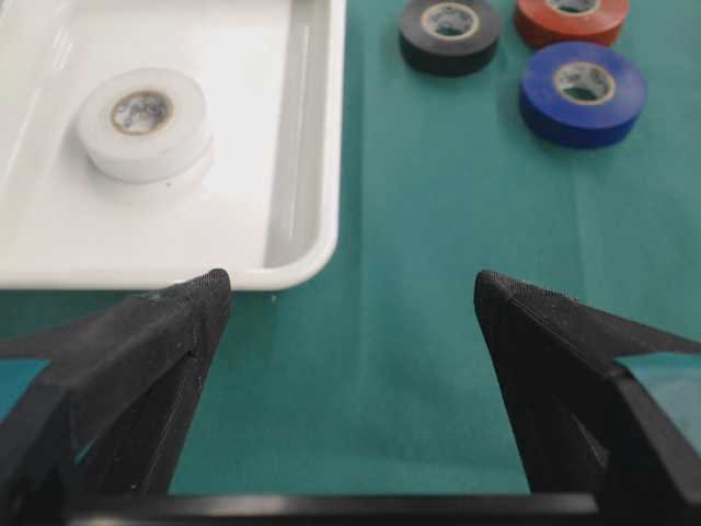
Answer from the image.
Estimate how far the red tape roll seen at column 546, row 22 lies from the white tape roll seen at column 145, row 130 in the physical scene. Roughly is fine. They're about 27cm apart.
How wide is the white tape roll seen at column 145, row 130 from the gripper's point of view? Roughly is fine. I'd put it at 7cm.
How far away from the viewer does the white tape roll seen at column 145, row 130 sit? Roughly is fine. I'd estimate 41cm.
